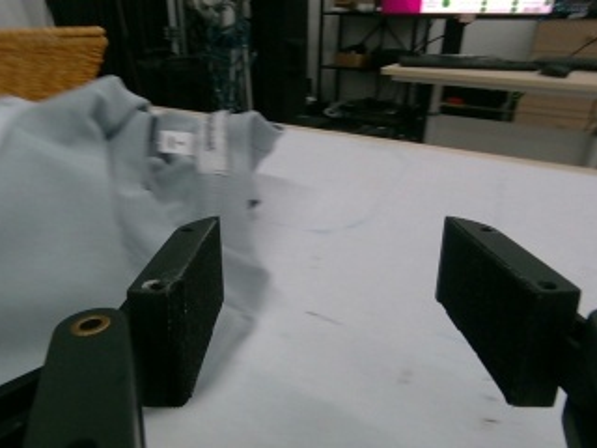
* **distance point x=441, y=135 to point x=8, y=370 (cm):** 176.5
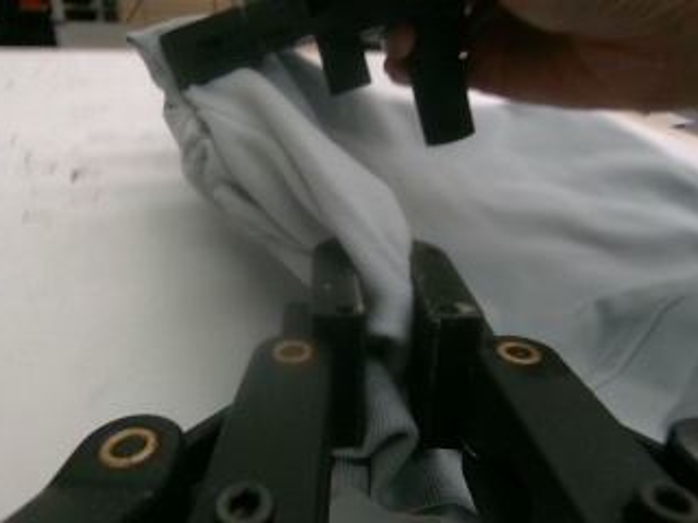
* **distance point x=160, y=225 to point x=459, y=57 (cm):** 14.8
